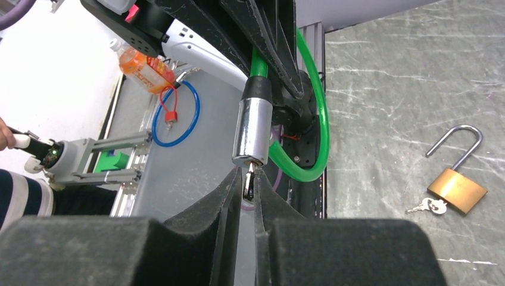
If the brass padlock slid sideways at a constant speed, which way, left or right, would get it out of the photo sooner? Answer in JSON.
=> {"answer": "right"}
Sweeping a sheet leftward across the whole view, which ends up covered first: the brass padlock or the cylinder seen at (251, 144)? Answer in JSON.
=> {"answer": "the brass padlock"}
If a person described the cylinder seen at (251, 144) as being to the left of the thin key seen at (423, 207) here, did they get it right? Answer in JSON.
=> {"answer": "yes"}
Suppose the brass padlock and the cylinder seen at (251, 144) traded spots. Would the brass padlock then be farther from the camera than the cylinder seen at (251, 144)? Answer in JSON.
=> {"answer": "no"}
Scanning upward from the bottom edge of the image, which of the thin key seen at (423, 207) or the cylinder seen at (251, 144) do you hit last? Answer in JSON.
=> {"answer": "the cylinder"}
